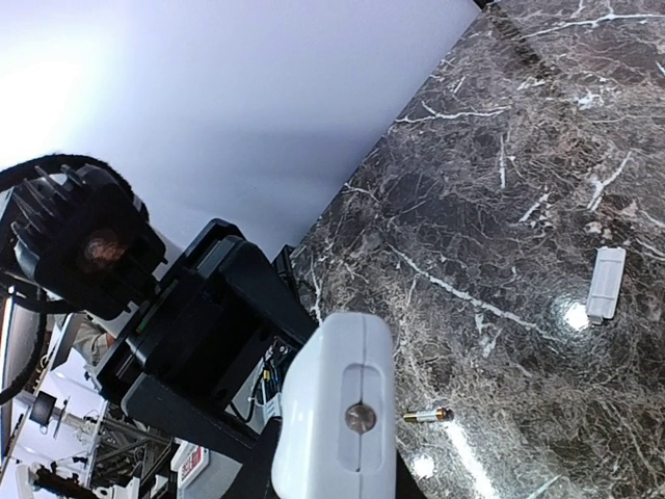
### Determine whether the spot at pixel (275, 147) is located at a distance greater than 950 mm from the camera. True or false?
false

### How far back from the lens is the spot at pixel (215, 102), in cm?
61.8 cm

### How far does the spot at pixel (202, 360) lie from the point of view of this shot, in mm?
154 mm

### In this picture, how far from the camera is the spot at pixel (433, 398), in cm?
29.1 cm

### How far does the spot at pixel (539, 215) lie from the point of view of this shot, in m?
0.288 m

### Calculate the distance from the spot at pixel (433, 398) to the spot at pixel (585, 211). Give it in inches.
8.4 in

